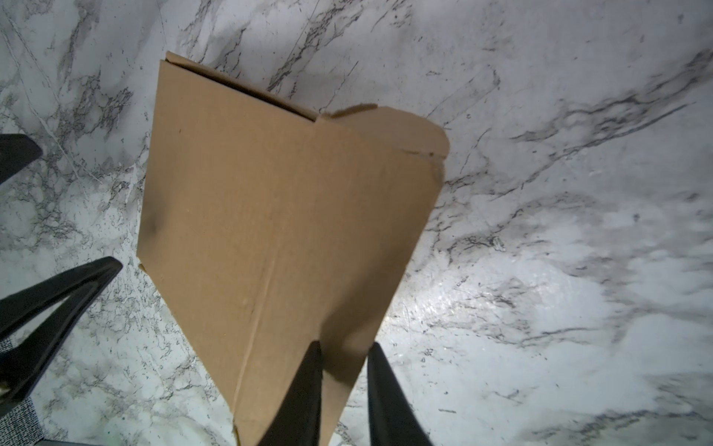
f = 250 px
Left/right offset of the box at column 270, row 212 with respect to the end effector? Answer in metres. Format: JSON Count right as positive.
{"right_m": -0.034}
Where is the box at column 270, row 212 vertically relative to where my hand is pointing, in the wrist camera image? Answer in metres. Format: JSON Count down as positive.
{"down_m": -0.041}
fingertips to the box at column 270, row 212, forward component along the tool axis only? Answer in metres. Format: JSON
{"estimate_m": 0.034}
